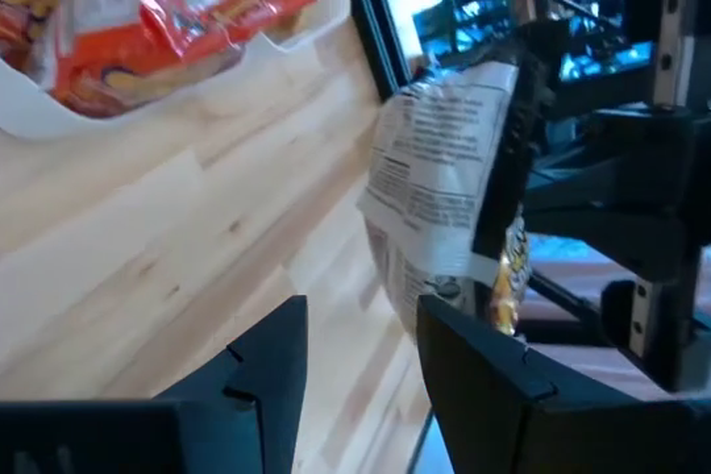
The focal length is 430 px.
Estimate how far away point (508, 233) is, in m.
0.128
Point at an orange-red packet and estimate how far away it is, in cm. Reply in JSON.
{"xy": [9, 20], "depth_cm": 18.1}
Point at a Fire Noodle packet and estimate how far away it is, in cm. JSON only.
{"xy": [452, 158], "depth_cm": 12.2}
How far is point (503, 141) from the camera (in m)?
0.118
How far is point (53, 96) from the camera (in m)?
0.178
